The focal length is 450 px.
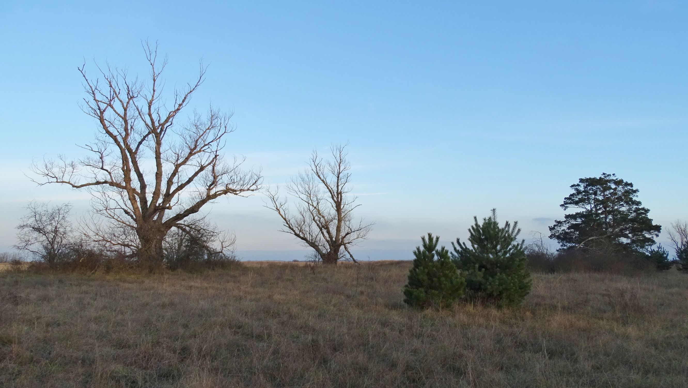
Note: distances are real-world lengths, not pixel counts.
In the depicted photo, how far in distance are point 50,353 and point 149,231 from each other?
16.0 m

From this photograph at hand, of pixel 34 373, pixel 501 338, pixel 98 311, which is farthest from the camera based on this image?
pixel 98 311

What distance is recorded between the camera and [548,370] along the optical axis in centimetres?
563

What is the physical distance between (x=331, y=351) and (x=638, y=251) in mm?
28864

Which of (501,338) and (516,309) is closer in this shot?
(501,338)

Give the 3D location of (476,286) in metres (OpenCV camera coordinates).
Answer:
(3.27, 2.26, 10.96)

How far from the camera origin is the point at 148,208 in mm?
21859

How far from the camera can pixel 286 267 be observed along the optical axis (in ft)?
85.0

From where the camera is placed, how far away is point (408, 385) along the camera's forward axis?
5324mm

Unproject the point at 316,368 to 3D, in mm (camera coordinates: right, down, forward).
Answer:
(-356, 2279, 5816)

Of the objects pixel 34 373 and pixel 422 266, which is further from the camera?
pixel 422 266

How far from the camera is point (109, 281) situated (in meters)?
16.4

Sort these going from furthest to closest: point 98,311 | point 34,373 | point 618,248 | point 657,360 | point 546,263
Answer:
point 618,248
point 546,263
point 98,311
point 657,360
point 34,373

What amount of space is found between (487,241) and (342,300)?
13.5ft

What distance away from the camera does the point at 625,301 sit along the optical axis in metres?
10.7

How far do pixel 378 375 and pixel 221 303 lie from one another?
620 cm

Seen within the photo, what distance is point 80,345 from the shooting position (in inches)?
255

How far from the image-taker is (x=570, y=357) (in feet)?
21.5

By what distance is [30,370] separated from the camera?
210 inches

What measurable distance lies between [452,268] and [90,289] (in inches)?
423

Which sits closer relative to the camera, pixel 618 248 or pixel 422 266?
pixel 422 266

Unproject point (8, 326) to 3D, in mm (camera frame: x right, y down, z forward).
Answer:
(-5515, 2175, 7316)

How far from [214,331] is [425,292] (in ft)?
17.0
